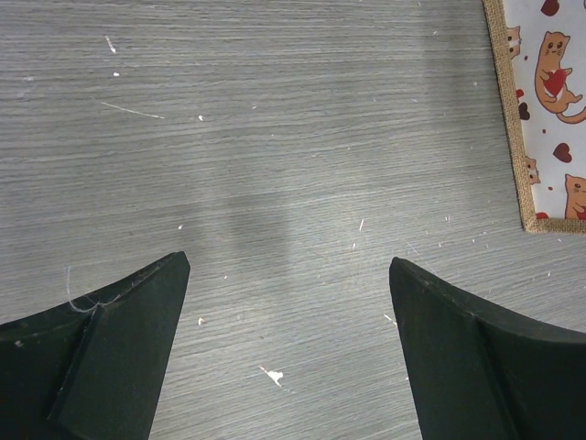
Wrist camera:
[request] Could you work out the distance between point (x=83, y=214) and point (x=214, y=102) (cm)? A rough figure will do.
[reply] 11
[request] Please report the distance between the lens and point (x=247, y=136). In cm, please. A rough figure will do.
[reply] 24
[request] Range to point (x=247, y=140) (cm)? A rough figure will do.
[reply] 24
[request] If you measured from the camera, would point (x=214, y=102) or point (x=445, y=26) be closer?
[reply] point (x=214, y=102)
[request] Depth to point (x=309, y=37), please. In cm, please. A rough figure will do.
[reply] 25
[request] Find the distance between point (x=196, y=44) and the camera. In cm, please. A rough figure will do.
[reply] 23
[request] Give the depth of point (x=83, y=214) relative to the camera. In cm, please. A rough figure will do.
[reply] 22
